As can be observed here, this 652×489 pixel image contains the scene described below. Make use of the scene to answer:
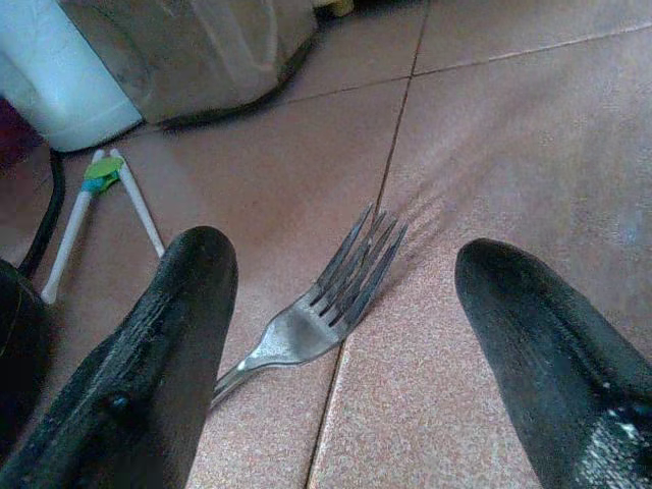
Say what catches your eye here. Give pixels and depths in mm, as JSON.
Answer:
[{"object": "silver metal fork", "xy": [316, 316], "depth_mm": 139}]

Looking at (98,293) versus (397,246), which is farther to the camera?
(98,293)

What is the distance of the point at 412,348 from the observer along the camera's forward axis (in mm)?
119

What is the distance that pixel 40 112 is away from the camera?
295mm

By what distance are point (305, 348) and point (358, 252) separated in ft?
0.134

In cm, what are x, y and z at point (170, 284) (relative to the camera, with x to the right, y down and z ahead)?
(-2.9, 0.8, 7.6)

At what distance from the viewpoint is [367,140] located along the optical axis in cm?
19.8

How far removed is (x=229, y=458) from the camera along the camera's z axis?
0.384ft

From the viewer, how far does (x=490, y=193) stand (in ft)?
0.484

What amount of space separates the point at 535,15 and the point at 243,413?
0.787ft

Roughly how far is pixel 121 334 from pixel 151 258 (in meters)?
0.141

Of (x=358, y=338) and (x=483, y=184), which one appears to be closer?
(x=358, y=338)

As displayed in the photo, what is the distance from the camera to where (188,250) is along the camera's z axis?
8.8cm

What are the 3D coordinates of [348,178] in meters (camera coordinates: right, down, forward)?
(0.009, -0.029, 0.183)

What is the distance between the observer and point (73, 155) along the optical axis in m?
0.321

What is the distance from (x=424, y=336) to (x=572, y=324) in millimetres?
57

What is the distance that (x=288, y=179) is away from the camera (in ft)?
0.654

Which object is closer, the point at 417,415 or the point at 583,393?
the point at 583,393
